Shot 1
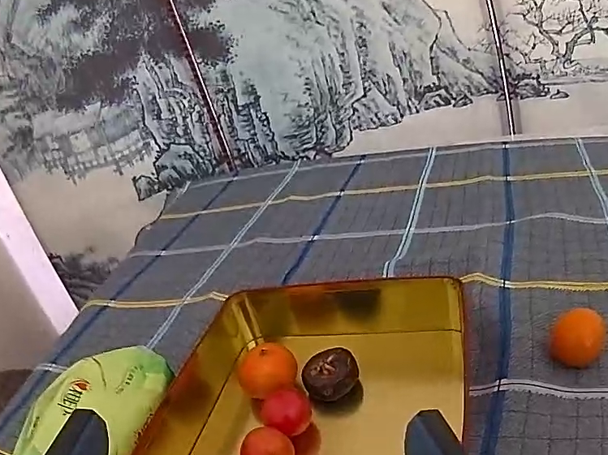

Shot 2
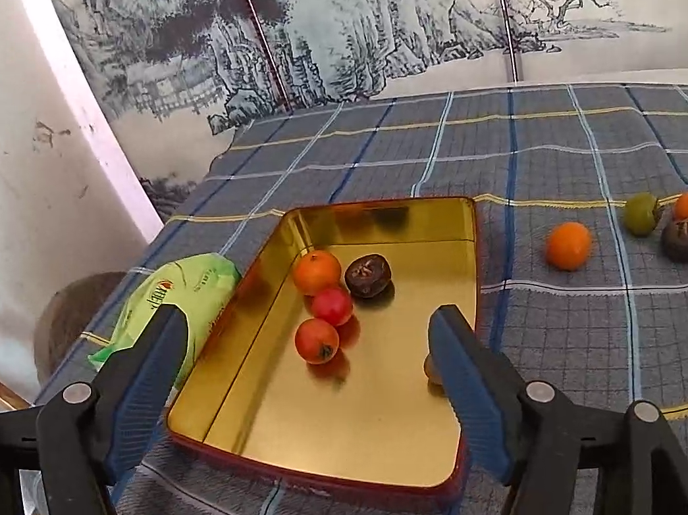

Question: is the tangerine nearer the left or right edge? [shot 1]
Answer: right

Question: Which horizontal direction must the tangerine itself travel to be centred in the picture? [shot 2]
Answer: left

